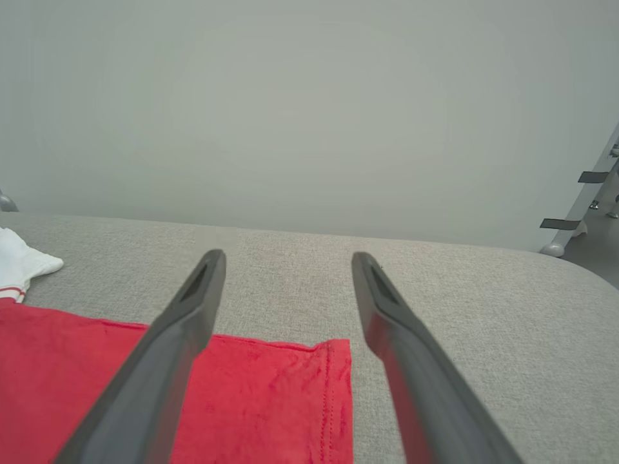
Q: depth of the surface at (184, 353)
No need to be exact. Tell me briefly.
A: That's 3 inches.
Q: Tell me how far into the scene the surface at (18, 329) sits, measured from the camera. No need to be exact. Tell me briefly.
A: Roughly 9 inches.
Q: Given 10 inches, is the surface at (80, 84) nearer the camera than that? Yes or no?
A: No
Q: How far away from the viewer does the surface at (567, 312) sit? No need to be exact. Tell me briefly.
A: Around 12 inches.
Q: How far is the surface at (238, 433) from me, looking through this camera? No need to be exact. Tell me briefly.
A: About 7 inches.
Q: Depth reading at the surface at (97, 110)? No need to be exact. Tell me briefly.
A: About 21 inches.
